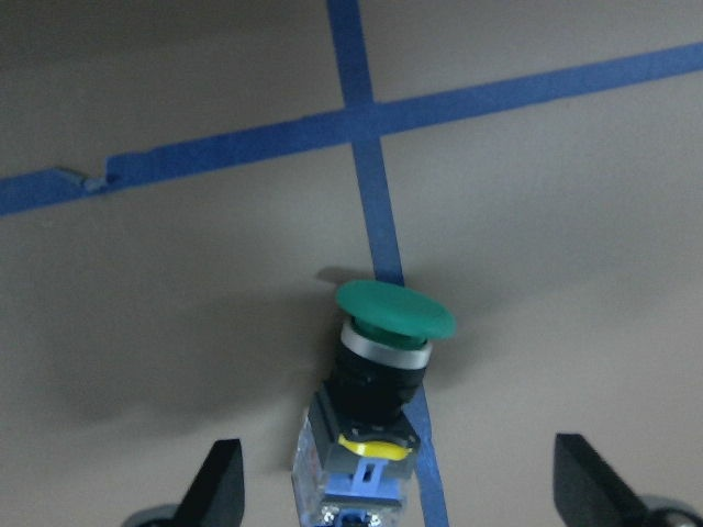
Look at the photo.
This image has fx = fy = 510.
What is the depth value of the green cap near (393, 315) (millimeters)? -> 154
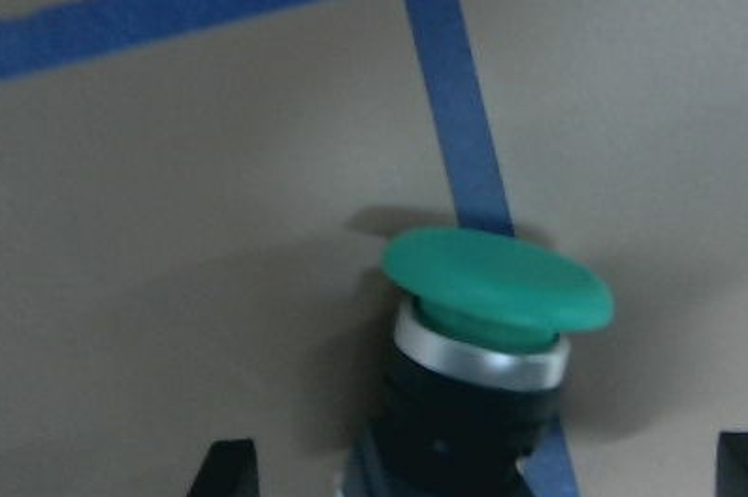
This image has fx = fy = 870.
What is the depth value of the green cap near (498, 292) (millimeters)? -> 138
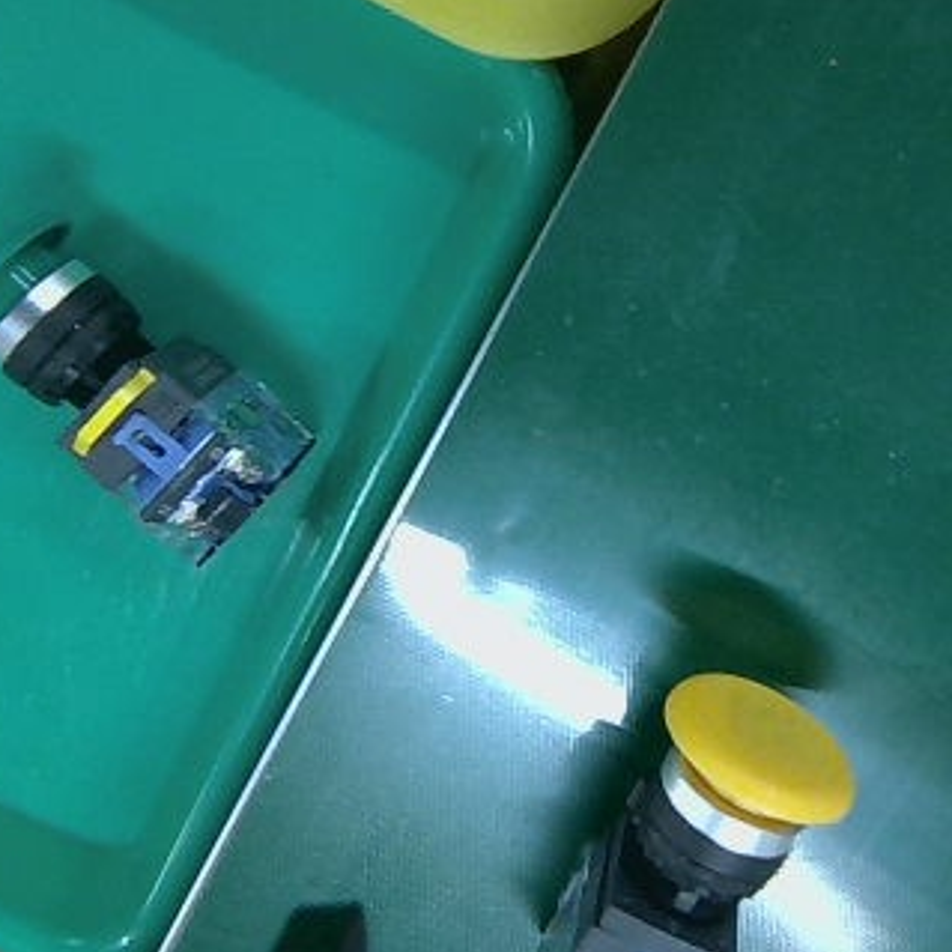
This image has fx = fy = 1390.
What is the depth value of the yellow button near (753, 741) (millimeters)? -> 254
